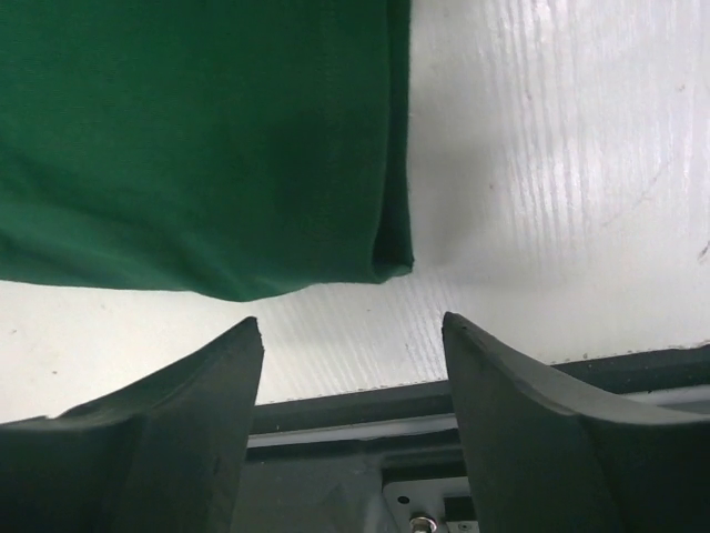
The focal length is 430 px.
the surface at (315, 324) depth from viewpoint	19 centimeters
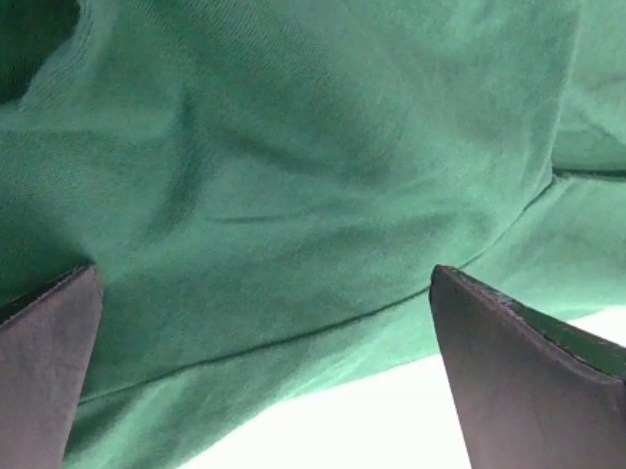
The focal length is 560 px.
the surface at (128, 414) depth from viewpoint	15 centimeters
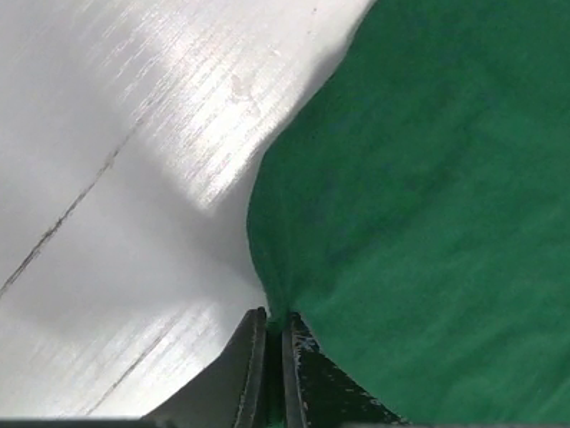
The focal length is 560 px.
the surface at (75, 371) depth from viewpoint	15 centimeters
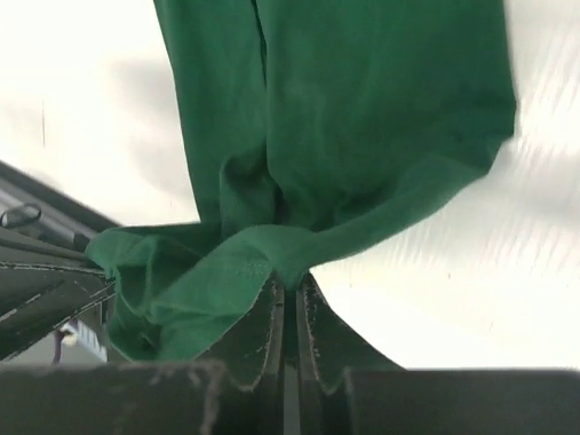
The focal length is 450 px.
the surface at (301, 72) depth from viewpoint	26 centimeters
